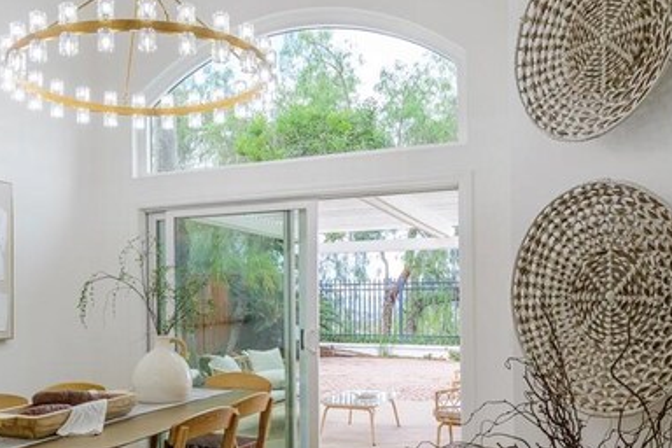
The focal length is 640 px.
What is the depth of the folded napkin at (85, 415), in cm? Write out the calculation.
Edges: (57, 431), (105, 422)
True size ≈ 20.1 cm
Apparent size = √((105 - 57)² + (431 - 422)²) = 49 px
Distance from the camera = focal length × true size / apparent size = 640 × 20.1 / 49 = 262.5 cm
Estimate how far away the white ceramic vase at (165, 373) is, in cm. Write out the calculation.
Edges: (162, 335), (162, 404)
True size ≈ 35.0 cm
Apparent size = 404 - 335 = 69 px
Distance from the camera = focal length × true size / apparent size = 640 × 35.0 / 69 = 324.6 cm
